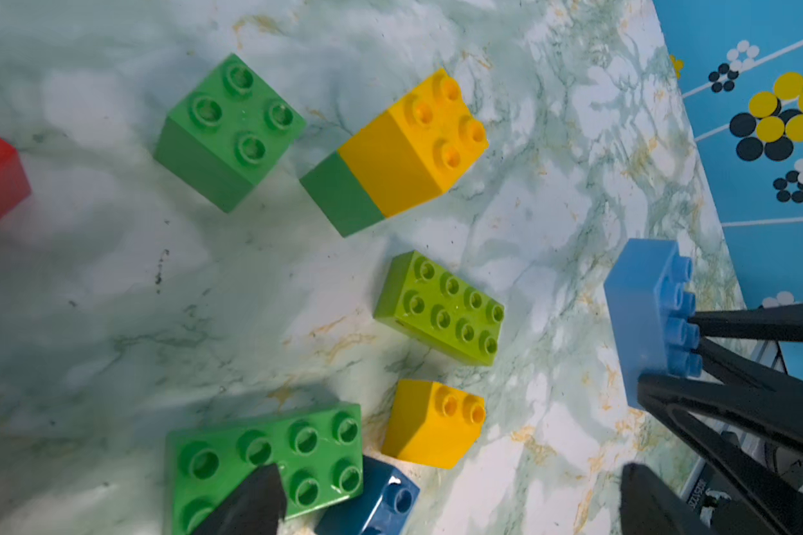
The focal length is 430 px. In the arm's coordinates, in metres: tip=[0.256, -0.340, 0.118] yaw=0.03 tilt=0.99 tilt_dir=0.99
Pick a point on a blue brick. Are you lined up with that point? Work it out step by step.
Blue brick: pixel (651, 306)
Going straight down, the gripper lands at: (297, 449)
Offset right in the image ~ 0.088 m
Offset up in the image ~ 0.044 m
Image right, in the arm's axes = (cos(yaw), sin(yaw)) = (cos(0.03), sin(0.03)) = (1.000, 0.030)
Image up, in the arm's axes = (-sin(yaw), cos(yaw)) = (-0.030, 1.000)
Move = offset right * image right + offset up * image up = 0.088 * (1.000, 0.030) + 0.044 * (-0.030, 1.000) = (0.087, 0.047) m
Goal = tip + move = (0.256, -0.340) + (0.087, 0.047) = (0.343, -0.293) m
Distance to move = sqrt(0.087**2 + 0.047**2) = 0.099 m
Lined up (within 0.02 m)? 0.099 >= 0.02, so no
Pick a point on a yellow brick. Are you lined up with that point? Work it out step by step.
Yellow brick: pixel (437, 418)
Going straight down, the gripper lands at: (297, 449)
Offset right in the image ~ 0.057 m
Offset up in the image ~ 0.006 m
Image right, in the arm's axes = (cos(yaw), sin(yaw)) = (cos(0.03), sin(0.03)) = (1.000, 0.030)
Image up, in the arm's axes = (-sin(yaw), cos(yaw)) = (-0.030, 1.000)
Move = offset right * image right + offset up * image up = 0.057 * (1.000, 0.030) + 0.006 * (-0.030, 1.000) = (0.057, 0.008) m
Goal = tip + move = (0.256, -0.340) + (0.057, 0.008) = (0.313, -0.332) m
Distance to move = sqrt(0.057**2 + 0.008**2) = 0.058 m
Lined up (within 0.02 m)? 0.058 >= 0.02, so no
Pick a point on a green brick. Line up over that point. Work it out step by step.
Green brick: pixel (433, 306)
Going straight down, the gripper lands at: (297, 449)
Offset right in the image ~ 0.062 m
Offset up in the image ~ 0.053 m
Image right, in the arm's axes = (cos(yaw), sin(yaw)) = (cos(0.03), sin(0.03)) = (1.000, 0.030)
Image up, in the arm's axes = (-sin(yaw), cos(yaw)) = (-0.030, 1.000)
Move = offset right * image right + offset up * image up = 0.062 * (1.000, 0.030) + 0.053 * (-0.030, 1.000) = (0.060, 0.055) m
Goal = tip + move = (0.256, -0.340) + (0.060, 0.055) = (0.316, -0.285) m
Distance to move = sqrt(0.060**2 + 0.055**2) = 0.081 m
Already lined up (within 0.02 m)? 0.081 >= 0.02, so no
